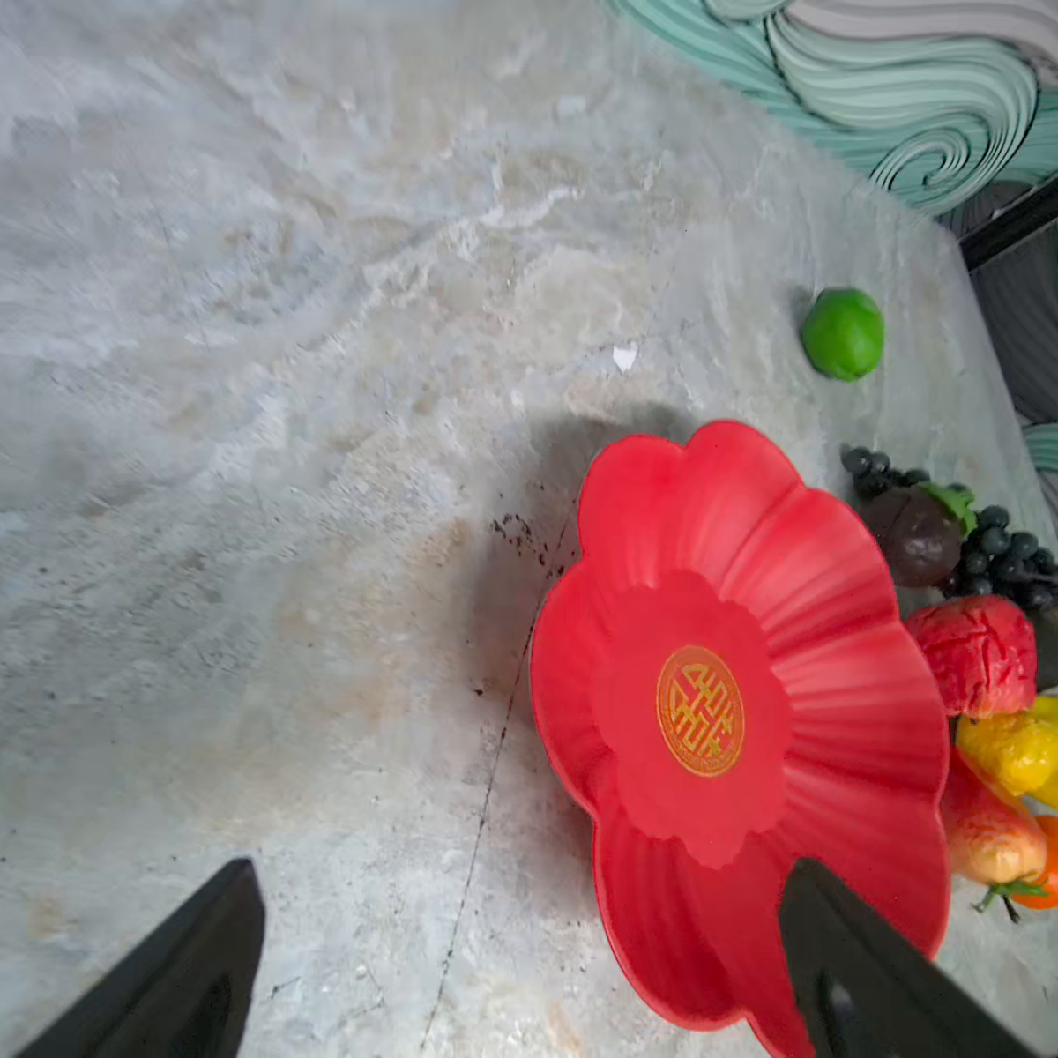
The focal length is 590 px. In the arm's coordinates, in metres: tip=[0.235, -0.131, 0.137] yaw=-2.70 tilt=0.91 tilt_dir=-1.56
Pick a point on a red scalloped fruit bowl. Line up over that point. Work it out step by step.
Red scalloped fruit bowl: at (742, 718)
Going straight down, the gripper lands at: (328, 825)
Offset right in the picture ≈ 0.210 m
Offset up in the picture ≈ 0.039 m
Picture right, in the arm's axes = (cos(yaw), sin(yaw)) = (cos(-2.70), sin(-2.70)) = (-0.904, -0.427)
Picture up, in the arm's axes = (-sin(yaw), cos(yaw)) = (0.427, -0.904)
Move = offset right · picture right + offset up · picture up = 0.210 · (-0.904, -0.427) + 0.039 · (0.427, -0.904) = (-0.173, -0.125) m
Goal = tip + move = (0.235, -0.131) + (-0.173, -0.125) = (0.062, -0.256) m
Distance to move = √((-0.173)² + (-0.125)²) = 0.213 m
Lined up before the move (within 0.02 m)? 0.213 ≥ 0.02, so no
